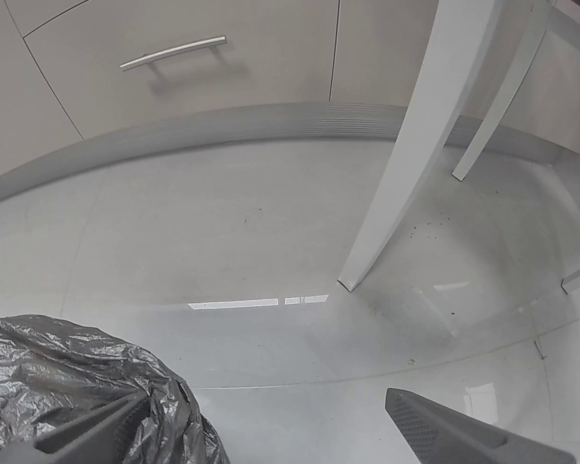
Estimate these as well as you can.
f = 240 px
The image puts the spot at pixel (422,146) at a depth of 14.6 centimeters.
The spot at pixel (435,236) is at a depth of 38.6 centimeters.
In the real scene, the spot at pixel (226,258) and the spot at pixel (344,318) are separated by 18.8 centimeters, point to point.
